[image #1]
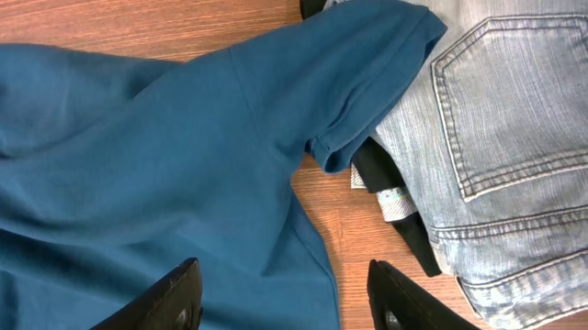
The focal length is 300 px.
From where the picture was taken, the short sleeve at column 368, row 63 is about 0.206 metres away.
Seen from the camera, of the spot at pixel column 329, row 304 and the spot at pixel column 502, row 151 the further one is the spot at pixel column 329, row 304.
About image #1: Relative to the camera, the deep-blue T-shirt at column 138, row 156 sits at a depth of 0.282 metres.
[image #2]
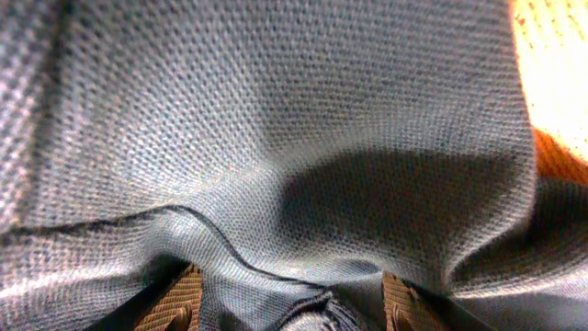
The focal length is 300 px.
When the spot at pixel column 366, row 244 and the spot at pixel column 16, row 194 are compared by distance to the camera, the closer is the spot at pixel column 16, row 194.
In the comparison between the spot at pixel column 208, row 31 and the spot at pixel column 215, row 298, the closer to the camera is the spot at pixel column 208, row 31.
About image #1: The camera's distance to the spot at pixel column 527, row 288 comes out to 0.207 metres.
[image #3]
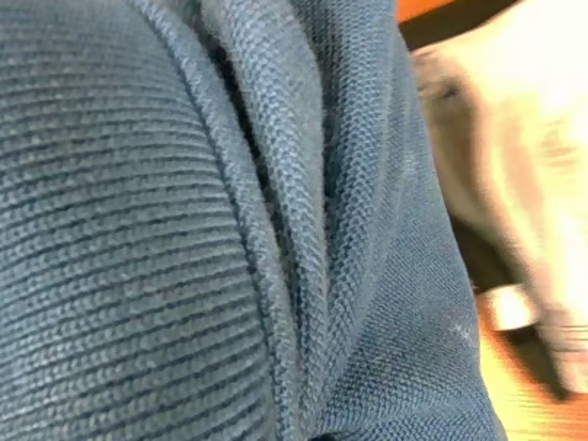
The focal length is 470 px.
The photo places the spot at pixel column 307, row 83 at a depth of 0.085 metres.
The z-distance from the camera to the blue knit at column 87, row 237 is 0.060 metres.
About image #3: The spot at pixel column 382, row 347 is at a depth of 0.096 metres.
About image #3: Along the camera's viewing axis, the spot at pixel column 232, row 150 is 0.076 metres out.
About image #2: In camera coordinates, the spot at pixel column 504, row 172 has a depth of 0.074 metres.
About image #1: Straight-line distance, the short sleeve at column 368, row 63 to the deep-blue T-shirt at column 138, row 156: 0.222 metres.
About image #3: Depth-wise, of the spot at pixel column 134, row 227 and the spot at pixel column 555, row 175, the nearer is the spot at pixel column 134, row 227.
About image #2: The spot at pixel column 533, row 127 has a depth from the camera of 0.072 metres.
